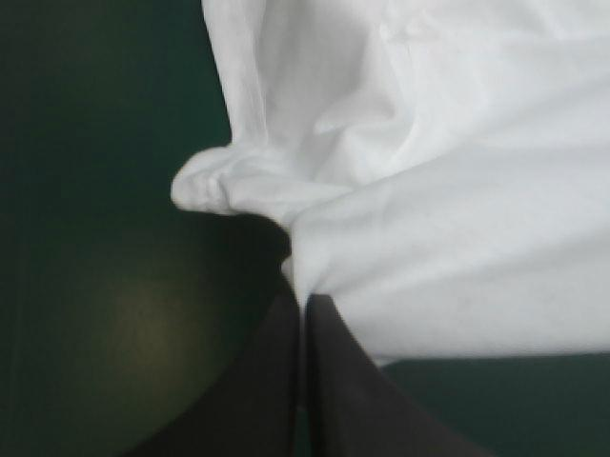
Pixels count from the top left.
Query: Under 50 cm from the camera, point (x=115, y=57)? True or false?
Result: True
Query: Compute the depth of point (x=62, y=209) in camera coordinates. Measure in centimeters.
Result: I'd say 24.0 cm.
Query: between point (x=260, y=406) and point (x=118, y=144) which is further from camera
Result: Point (x=118, y=144), I'd say.
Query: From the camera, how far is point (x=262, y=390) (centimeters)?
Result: That's 7.5 cm.
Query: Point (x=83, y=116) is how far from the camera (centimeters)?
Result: 24.6 cm.
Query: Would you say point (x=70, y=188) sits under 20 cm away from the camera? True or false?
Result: False
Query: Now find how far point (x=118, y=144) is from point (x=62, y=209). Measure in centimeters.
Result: I'd say 4.3 cm.
